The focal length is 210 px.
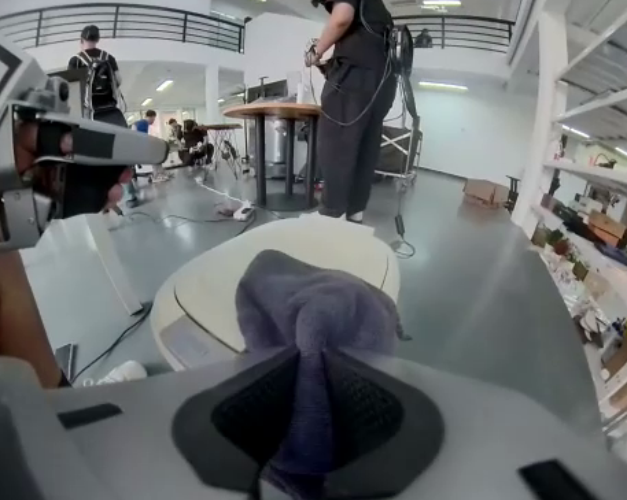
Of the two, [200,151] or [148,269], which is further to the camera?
[200,151]

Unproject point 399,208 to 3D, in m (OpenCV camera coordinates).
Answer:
(0.790, -0.373, 1.786)

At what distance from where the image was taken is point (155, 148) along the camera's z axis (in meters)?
0.13

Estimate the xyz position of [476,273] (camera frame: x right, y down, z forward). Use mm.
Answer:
(873, 130, 942)

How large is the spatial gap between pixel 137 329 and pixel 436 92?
20.946ft

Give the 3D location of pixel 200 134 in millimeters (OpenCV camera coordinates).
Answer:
(-2040, -2086, 3156)

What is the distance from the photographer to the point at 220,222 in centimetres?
132.2

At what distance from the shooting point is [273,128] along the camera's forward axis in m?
2.32

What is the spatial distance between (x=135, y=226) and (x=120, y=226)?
0.15 metres

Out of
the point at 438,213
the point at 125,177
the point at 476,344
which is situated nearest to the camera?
the point at 125,177

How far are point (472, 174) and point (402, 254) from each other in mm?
4963

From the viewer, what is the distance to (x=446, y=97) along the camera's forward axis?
376.8 centimetres

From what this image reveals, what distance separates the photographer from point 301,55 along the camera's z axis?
3.08 meters

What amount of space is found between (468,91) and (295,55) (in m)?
4.00

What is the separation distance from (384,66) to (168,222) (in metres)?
1.66

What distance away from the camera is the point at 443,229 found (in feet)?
4.72

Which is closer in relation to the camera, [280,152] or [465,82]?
[280,152]

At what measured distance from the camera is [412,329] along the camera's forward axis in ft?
2.11

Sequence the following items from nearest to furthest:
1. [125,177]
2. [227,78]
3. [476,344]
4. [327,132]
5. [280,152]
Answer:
1. [125,177]
2. [476,344]
3. [327,132]
4. [280,152]
5. [227,78]

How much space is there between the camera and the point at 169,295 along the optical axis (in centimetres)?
16.5

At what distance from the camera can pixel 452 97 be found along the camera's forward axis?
12.113ft

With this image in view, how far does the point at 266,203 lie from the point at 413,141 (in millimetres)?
1938

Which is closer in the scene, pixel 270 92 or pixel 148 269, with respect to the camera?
pixel 148 269
